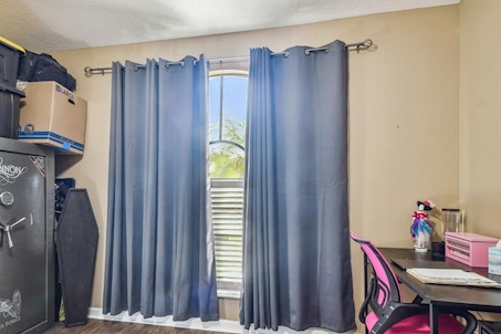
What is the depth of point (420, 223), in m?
2.05
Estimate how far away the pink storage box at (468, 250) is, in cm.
162.2
